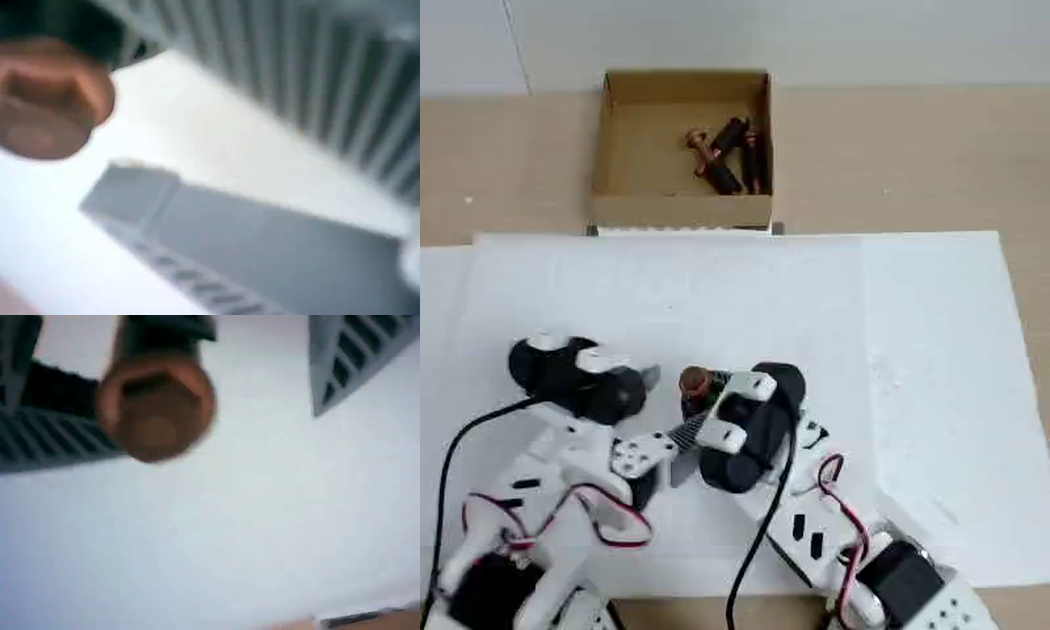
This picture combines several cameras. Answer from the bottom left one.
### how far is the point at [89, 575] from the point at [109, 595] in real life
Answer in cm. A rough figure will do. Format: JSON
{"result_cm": 2}

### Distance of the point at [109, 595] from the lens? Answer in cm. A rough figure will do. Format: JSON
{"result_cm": 20}

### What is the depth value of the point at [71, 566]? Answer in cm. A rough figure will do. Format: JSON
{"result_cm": 21}

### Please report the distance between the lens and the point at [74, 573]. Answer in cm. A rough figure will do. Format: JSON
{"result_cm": 20}

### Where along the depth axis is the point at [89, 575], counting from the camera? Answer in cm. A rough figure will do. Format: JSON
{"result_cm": 21}

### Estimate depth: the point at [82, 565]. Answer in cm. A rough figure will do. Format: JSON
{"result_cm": 21}

